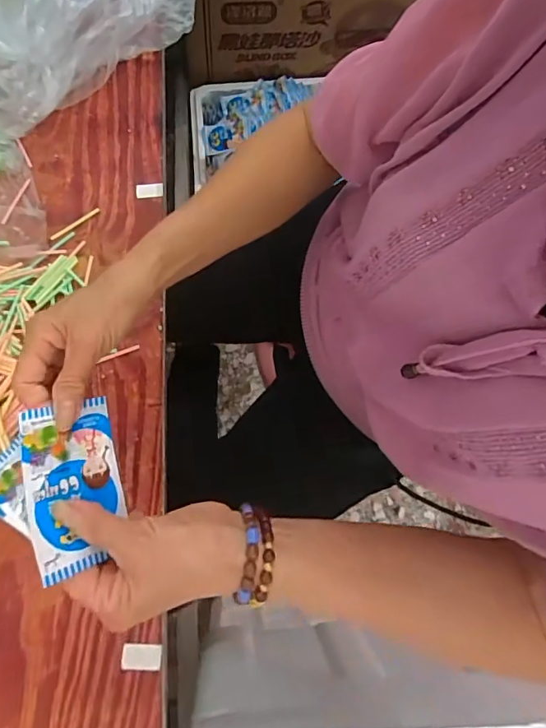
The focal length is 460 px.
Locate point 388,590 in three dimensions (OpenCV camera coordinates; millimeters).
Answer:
(69, 132, 341)

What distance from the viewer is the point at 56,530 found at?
0.313 m

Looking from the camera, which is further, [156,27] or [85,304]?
[156,27]

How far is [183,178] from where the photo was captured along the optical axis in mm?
1011

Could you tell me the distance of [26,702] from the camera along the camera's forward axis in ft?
1.408

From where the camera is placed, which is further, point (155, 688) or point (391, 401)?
point (155, 688)

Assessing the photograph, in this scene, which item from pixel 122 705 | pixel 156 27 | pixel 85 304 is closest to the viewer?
pixel 85 304

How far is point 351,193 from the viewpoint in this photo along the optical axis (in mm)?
395

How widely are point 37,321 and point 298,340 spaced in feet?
1.390

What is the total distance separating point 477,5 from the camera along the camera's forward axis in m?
0.197

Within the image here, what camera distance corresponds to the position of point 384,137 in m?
0.282

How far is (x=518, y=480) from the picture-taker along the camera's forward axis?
0.843 ft

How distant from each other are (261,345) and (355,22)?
713mm

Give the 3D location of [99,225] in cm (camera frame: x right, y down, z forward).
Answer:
(-19.9, -16.1, 48.2)

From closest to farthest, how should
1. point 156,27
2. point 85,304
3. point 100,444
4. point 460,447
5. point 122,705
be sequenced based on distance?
point 460,447
point 85,304
point 100,444
point 122,705
point 156,27

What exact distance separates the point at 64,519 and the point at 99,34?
52.0cm

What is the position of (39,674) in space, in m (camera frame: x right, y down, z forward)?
(-0.197, 0.243, 0.432)

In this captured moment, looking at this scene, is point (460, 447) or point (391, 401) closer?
point (460, 447)

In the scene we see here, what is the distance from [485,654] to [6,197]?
57.1cm

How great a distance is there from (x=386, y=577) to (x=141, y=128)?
50.5cm

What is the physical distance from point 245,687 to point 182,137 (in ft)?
3.136

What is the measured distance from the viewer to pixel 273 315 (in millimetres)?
674

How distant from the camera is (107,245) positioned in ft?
1.576
